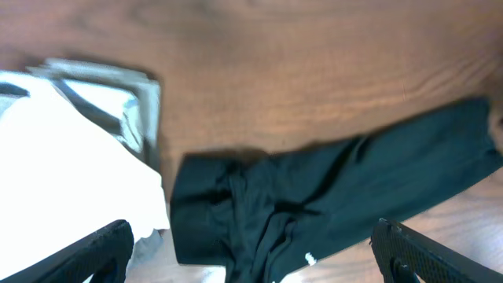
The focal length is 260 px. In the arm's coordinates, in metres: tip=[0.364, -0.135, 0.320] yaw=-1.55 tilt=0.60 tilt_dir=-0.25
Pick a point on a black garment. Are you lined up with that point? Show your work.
Black garment: pixel (284, 208)
Spot straight below the gripper: (216, 185)
Gap right in the image: about 0.112 m
Gap up in the image: about -0.038 m
Image right, in the arm's axes = (cos(yaw), sin(yaw)) = (cos(-1.55), sin(-1.55)) = (0.021, -1.000)
Image up, in the arm's axes = (-sin(yaw), cos(yaw)) = (1.000, 0.021)
Move = gap right * image right + gap up * image up = 0.112 * (0.021, -1.000) + (-0.038) * (1.000, 0.021) = (-0.036, -0.113) m
Target = tip + move = (0.364, -0.135) + (-0.036, -0.113) = (0.328, -0.248) m
Length of the move = sqrt((-0.036)^2 + (-0.113)^2) = 0.119 m
Lined up (within 0.02 m)? 0.119 >= 0.02, so no
